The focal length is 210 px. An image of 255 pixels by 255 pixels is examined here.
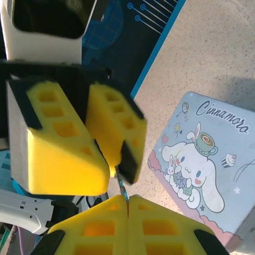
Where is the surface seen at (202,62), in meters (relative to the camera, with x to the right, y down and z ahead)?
(0.156, -0.135, 0.432)

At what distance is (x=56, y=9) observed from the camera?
0.380 feet

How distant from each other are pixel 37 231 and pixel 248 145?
43.9 centimetres

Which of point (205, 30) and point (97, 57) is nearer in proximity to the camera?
point (205, 30)

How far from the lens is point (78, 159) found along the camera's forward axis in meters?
0.083

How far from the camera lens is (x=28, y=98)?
0.096 meters

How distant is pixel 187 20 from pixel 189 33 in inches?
2.78

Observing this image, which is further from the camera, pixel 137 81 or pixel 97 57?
pixel 137 81

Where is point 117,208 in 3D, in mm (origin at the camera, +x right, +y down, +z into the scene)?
(-4, 31, 78)

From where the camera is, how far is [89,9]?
0.124 meters

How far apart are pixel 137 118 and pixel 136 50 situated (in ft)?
2.137

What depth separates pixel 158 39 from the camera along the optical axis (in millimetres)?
723

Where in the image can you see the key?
(121,185)

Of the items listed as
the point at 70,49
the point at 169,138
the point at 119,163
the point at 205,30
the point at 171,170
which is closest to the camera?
the point at 119,163

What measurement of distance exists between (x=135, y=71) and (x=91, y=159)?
0.692 meters

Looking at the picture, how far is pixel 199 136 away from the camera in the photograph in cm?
24.9

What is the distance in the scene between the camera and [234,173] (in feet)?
0.628

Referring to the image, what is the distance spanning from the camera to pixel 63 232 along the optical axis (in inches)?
2.40
